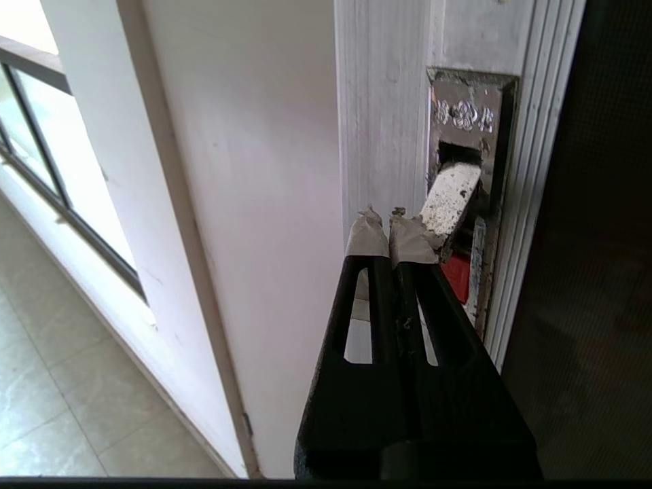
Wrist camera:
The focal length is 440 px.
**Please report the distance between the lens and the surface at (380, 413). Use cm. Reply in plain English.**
The depth is 7.1 cm.

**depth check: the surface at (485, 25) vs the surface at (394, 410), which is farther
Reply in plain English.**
The surface at (485, 25) sits farther back.

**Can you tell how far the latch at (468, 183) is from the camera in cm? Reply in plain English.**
About 14.4 cm.

